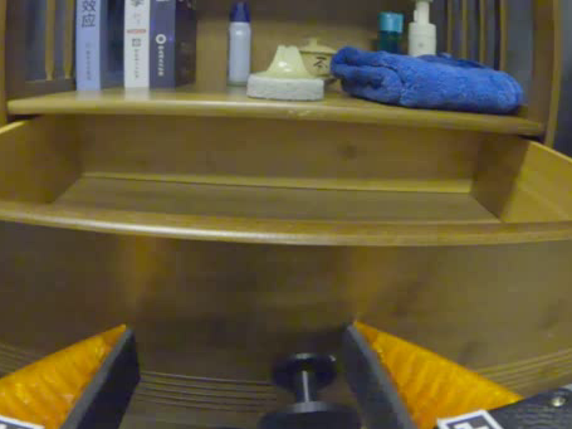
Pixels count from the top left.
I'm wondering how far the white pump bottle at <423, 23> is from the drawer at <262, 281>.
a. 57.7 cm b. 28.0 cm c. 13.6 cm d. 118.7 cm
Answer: a.
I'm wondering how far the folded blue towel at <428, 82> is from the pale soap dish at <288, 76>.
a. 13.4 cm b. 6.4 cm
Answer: a.
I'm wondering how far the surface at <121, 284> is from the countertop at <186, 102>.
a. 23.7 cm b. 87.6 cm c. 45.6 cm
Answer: a.
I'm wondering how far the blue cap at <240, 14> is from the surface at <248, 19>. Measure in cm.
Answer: 1.4 cm.
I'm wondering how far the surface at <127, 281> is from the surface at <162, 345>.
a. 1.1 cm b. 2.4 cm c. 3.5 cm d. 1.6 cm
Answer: c.
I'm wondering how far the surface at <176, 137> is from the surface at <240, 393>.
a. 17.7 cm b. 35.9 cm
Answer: b.
